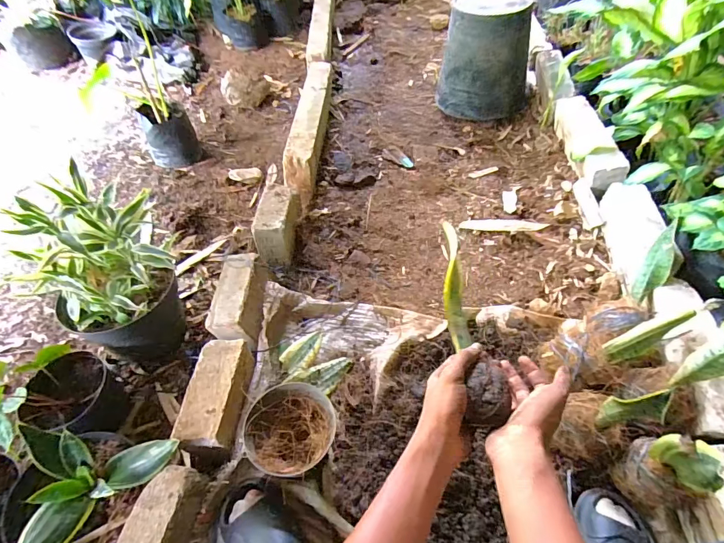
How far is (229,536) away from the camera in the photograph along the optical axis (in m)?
0.60

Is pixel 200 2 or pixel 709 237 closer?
pixel 709 237

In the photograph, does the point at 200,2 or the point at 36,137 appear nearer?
the point at 36,137

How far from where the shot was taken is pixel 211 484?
62.6cm

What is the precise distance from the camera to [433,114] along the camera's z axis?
1.47 m

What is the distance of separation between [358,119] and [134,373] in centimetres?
107.7

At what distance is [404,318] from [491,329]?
190mm

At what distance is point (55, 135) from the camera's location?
1346mm

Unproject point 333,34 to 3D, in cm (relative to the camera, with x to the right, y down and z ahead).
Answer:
(-13.0, -108.9, 186.8)

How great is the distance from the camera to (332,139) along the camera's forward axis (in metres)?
1.37

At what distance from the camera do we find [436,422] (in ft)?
1.38

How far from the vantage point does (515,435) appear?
40.2 centimetres

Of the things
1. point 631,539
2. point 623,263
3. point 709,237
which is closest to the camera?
point 631,539

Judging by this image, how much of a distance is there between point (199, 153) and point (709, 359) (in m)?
1.37

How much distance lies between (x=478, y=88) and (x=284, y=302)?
995mm

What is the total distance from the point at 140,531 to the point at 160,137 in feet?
3.46

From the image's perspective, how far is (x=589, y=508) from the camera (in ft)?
2.06

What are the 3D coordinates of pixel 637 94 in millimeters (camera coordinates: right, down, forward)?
(658, -422, 970)

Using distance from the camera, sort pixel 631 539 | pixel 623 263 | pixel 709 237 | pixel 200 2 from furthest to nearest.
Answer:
1. pixel 200 2
2. pixel 623 263
3. pixel 709 237
4. pixel 631 539

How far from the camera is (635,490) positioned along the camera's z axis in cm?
61.8

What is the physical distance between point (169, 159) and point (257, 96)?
44.0 centimetres

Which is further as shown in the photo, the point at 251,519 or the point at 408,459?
the point at 251,519

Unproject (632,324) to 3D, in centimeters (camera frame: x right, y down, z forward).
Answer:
(48.7, 9.6, 73.1)
